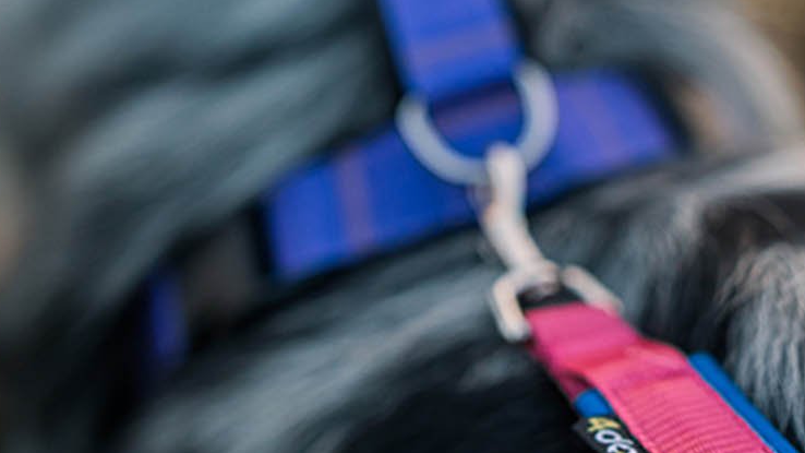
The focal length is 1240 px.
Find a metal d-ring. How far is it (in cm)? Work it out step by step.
Position in the image: (471, 164)
Edge pixels: (410, 148), (557, 107)
Size in pixels = √((557 - 410)² + (148 - 107)²) = 153 px
Actual size ≈ 4.6 cm
Depth = focal length × actual size / size in pixels = 1240 × 4.6 / 153 = 37.3 cm
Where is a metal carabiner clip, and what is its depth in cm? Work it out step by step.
Position in the image: (524, 249)
Edge pixels: (487, 153), (531, 333)
Size in pixels = √((531 - 487)² + (333 - 153)²) = 185 px
Actual size ≈ 5.1 cm
Depth = focal length × actual size / size in pixels = 1240 × 5.1 / 185 = 34.2 cm
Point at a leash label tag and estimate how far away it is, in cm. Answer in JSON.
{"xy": [619, 449], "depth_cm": 27.1}
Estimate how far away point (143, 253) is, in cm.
40.5
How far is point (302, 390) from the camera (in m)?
0.343
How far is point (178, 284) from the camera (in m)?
0.390
